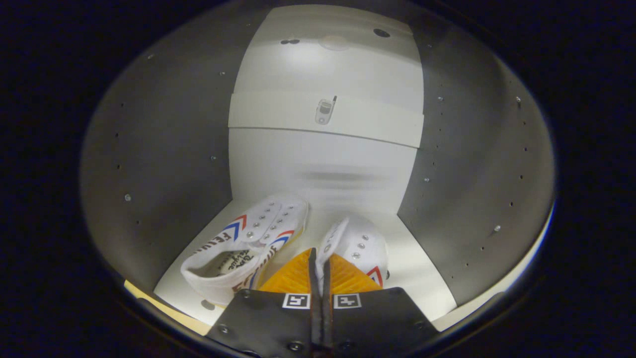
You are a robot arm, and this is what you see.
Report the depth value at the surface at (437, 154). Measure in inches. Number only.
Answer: 7.7
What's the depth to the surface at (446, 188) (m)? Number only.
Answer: 0.173
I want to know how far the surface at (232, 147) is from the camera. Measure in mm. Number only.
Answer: 245
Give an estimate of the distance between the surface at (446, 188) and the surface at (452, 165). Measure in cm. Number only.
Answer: 3.6
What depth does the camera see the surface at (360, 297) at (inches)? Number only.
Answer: 2.5
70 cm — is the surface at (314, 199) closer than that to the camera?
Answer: Yep.
